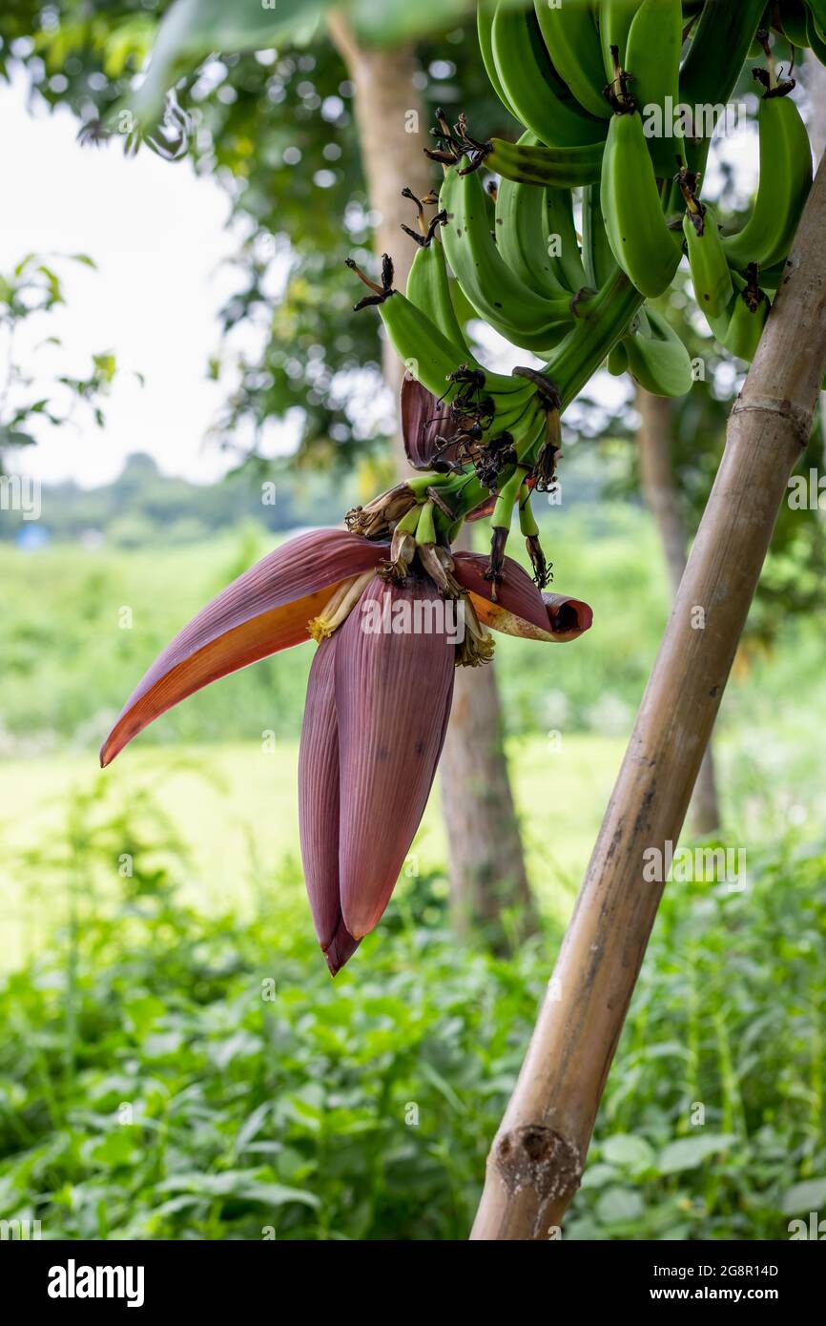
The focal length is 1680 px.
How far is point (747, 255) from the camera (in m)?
0.949
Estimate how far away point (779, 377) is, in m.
0.829
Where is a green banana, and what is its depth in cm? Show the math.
Position in the image: (495, 272)
Edges: (442, 183), (546, 352)
Apparent span = √((546 − 442)² + (352 − 183)²) = 198 px
Physical span ≈ 11.1 cm
Distance = focal length × physical span ÷ apparent span = 1680 × 11.1 ÷ 198 = 94.2 cm
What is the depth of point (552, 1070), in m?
0.771
